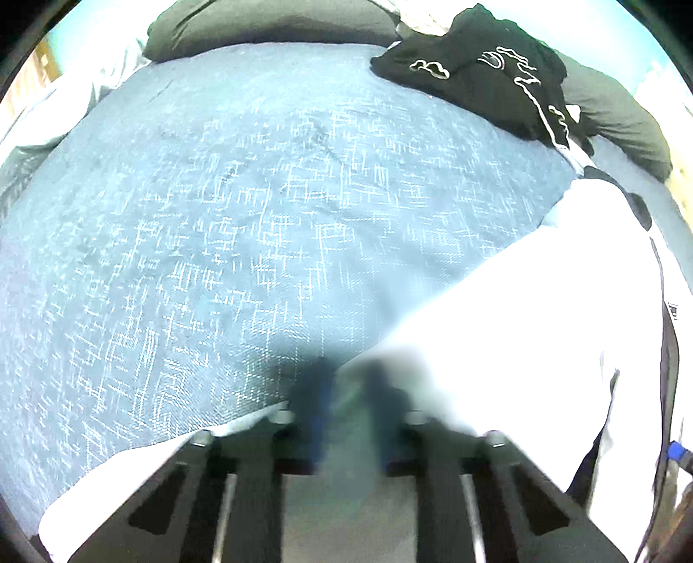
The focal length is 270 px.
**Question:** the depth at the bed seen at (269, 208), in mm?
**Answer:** 161

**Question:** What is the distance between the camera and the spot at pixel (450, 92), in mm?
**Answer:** 256

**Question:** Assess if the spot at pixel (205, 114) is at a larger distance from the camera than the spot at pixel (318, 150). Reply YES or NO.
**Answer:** YES.

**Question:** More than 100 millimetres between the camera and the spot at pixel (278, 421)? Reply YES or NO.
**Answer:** NO.

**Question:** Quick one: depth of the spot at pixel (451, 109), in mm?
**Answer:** 257

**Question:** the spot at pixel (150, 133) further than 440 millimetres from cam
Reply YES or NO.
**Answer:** NO.

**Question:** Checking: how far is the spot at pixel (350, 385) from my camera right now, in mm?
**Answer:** 120

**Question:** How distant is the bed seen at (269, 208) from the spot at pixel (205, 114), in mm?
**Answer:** 197

